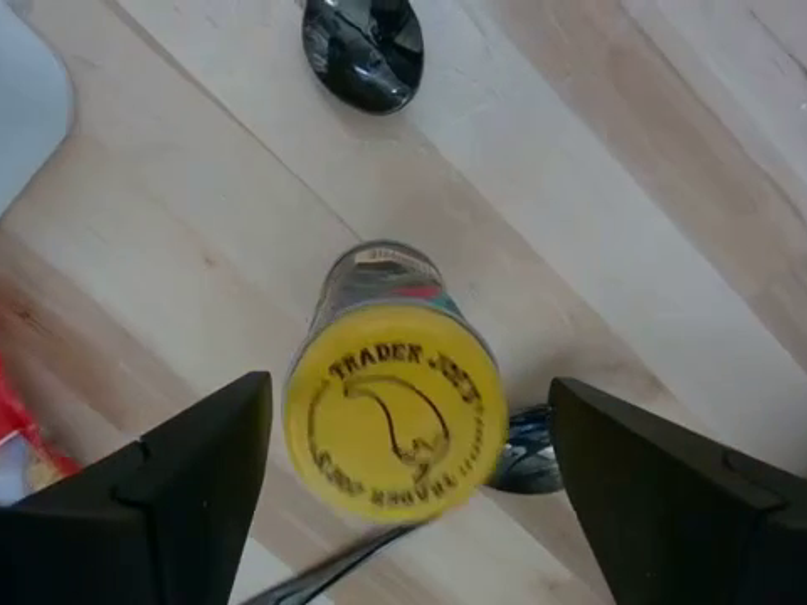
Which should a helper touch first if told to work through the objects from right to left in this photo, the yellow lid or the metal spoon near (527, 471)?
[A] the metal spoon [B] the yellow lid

[A]

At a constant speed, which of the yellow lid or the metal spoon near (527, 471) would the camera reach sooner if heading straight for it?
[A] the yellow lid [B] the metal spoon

[A]

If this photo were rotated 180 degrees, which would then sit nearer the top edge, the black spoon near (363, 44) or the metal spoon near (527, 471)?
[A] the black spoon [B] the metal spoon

[B]

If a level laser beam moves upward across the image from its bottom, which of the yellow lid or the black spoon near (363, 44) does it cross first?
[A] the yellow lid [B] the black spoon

[A]

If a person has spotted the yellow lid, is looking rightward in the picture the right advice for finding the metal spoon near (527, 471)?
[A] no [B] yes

[B]

